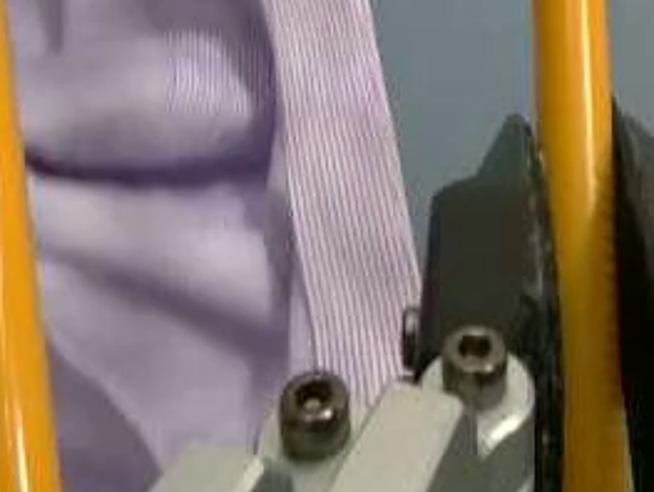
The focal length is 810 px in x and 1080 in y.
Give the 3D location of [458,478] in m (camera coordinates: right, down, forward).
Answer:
(0.012, 0.016, 0.075)

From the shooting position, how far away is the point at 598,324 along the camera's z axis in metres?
0.109

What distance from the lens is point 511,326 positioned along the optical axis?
0.089 meters

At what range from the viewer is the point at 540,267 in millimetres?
97

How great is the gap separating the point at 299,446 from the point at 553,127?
54mm

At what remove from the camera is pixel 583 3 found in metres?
0.121

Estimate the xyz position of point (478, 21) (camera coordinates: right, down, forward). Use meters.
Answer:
(0.112, -0.124, 0.582)

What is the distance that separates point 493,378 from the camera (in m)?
0.083

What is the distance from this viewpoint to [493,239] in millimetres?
102

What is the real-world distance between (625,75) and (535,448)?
0.467m

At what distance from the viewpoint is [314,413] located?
0.297ft

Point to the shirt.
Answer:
[130,103]

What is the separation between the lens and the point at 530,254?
9.8cm
